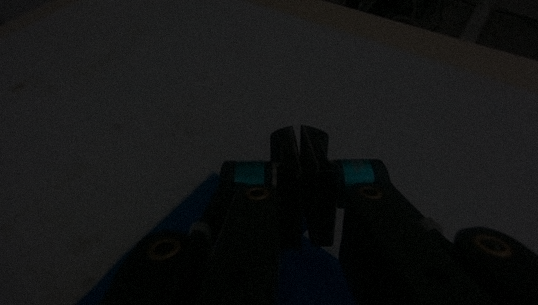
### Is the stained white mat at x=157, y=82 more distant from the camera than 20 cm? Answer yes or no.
Yes

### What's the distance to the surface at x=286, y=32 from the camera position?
33.5 cm

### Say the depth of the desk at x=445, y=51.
28.6 cm

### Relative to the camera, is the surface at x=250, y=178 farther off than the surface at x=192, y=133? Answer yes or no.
No

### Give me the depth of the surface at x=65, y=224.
21.7 cm

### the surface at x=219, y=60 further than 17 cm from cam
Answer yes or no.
Yes

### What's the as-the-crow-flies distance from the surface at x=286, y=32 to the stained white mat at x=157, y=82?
16.2 cm

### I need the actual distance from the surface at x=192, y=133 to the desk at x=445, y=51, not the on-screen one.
27.2 cm

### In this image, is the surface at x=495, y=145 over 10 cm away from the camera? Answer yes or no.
Yes

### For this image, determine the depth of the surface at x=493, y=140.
22.0 cm

